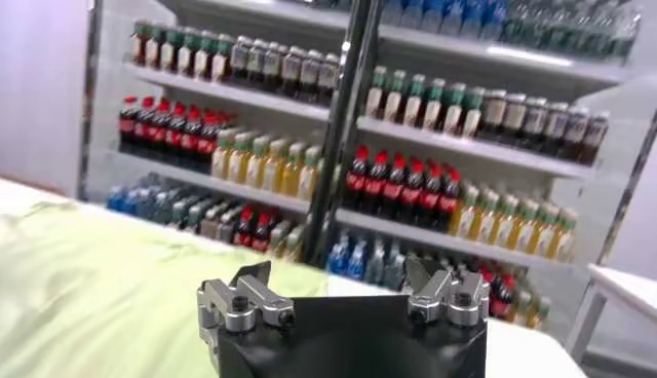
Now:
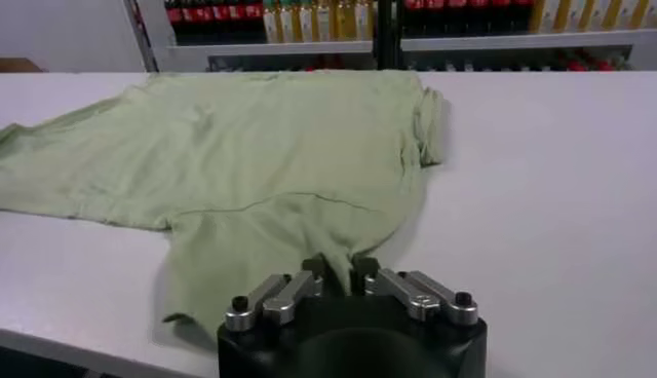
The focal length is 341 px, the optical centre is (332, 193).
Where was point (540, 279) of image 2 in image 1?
out of view
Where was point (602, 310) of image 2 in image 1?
out of view
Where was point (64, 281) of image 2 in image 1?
out of view
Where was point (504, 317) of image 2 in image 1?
out of view
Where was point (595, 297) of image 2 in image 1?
out of view
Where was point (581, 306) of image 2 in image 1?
out of view
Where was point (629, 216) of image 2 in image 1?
out of view
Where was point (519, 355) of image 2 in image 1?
out of view
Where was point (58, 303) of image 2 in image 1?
out of view
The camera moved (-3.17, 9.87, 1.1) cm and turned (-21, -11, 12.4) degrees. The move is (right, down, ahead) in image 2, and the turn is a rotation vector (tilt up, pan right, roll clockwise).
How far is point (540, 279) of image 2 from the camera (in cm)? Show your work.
Match in image 1: out of view, so can't triangulate
Estimated depth ≈ 27.6 cm
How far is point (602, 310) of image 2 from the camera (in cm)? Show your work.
Match in image 1: out of view, so can't triangulate
Estimated depth ≈ 25.1 cm
